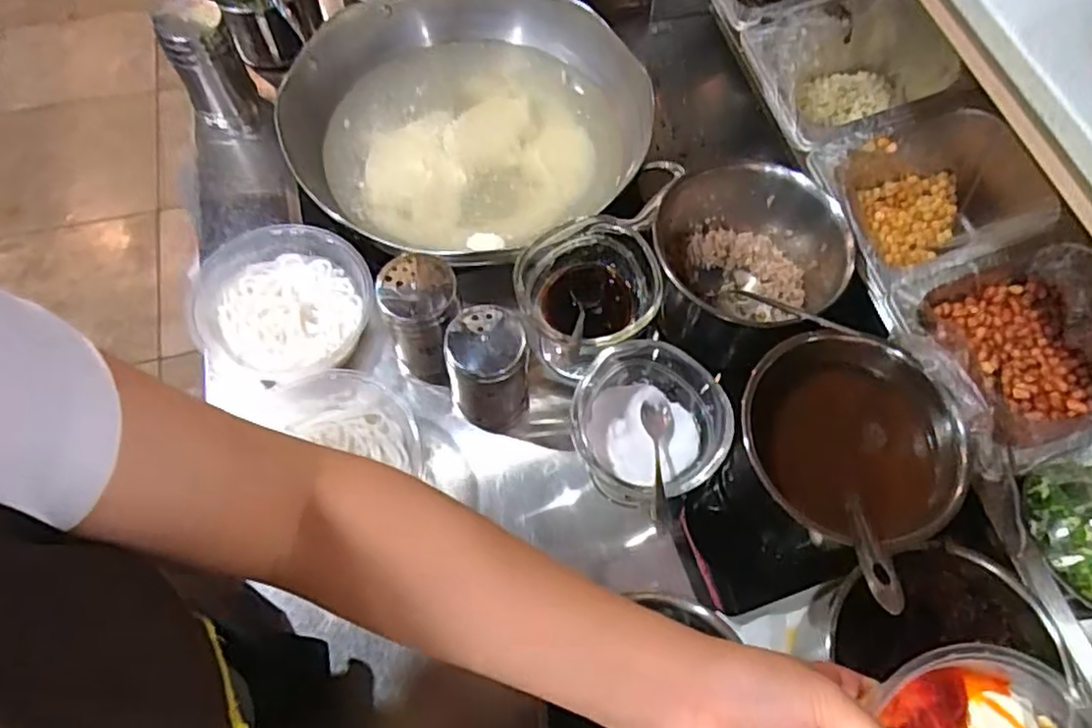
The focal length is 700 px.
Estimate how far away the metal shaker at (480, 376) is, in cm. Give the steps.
Endpoints: (486, 304), (486, 431)
Real size ~ 10.5 cm
Size in pixels = 431 - 304 = 127 px
Distance from the camera = focal length * real size / size in pixels = 700 * 10.5 / 127 = 57.9 cm
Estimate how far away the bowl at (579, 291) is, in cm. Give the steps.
Endpoints: (531, 348), (654, 252)
Real size ~ 12.9 cm
Size in pixels = sqrt((654 - 531)**2 + (348 - 252)**2) = 156 px
Distance from the camera = focal length * real size / size in pixels = 700 * 12.9 / 156 = 57.9 cm
